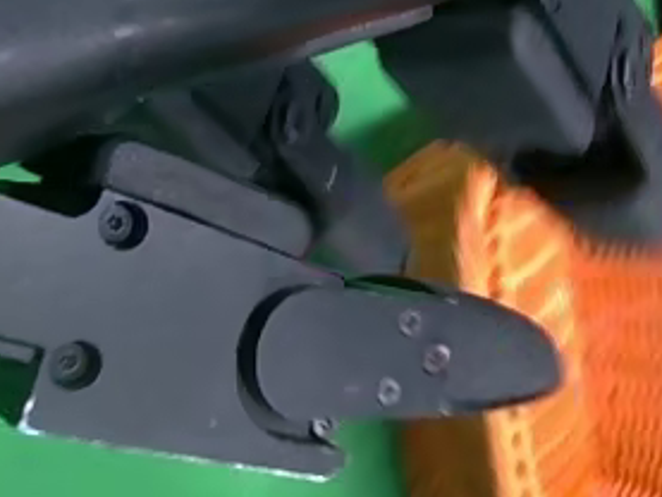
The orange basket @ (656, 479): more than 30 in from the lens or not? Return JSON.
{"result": false}
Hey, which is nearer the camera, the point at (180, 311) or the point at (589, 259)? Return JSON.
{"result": "point at (180, 311)"}
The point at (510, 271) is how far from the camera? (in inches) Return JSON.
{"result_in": 16.1}
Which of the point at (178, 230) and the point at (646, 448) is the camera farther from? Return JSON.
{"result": "point at (646, 448)"}
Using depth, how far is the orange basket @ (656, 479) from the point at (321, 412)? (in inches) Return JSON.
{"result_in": 16.4}
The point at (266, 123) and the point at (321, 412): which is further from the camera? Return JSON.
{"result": "point at (266, 123)"}
